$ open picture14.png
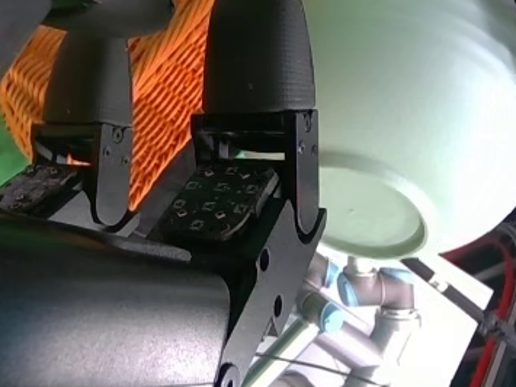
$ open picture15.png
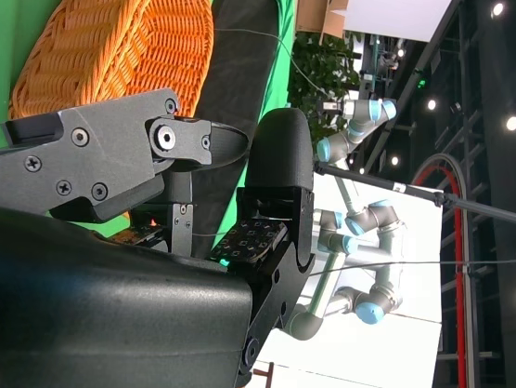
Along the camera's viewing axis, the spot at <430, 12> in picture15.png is 100 inches out.
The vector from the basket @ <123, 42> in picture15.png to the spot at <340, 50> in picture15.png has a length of 186 inches.
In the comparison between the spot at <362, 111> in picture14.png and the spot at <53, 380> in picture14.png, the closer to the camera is the spot at <53, 380> in picture14.png.
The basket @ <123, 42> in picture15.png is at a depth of 10 inches.
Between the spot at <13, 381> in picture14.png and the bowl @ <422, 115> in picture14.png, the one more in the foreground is the spot at <13, 381> in picture14.png.
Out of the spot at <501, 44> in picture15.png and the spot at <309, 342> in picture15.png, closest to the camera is the spot at <309, 342> in picture15.png.
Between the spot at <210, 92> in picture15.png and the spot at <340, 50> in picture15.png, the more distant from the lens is the spot at <340, 50> in picture15.png.
